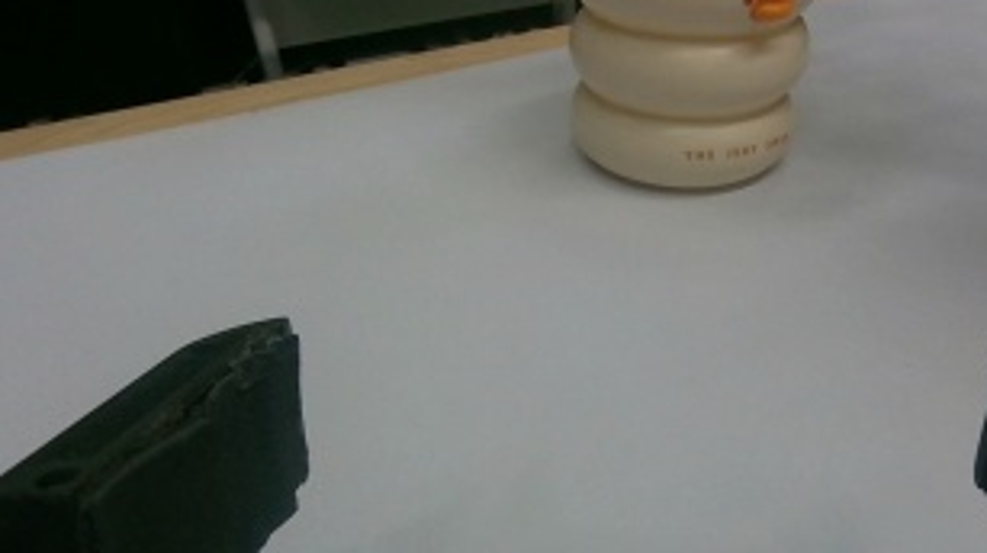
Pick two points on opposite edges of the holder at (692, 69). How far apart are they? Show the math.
Real size ≈ 9.5 cm
Edges: (573, 64), (805, 64)
Size in pixels = 805 − 573 = 232 px
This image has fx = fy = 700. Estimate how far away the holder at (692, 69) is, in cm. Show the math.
Depth = focal length × real size ÷ size in pixels = 700 × 9.5 ÷ 232 = 28.7 cm
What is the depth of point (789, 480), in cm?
18.7
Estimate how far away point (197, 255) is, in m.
0.269
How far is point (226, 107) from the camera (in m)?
0.417
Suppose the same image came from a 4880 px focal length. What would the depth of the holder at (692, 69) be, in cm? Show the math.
Depth = focal length × real size ÷ size in pixels = 4880 × 9.5 ÷ 232 = 199.8 cm
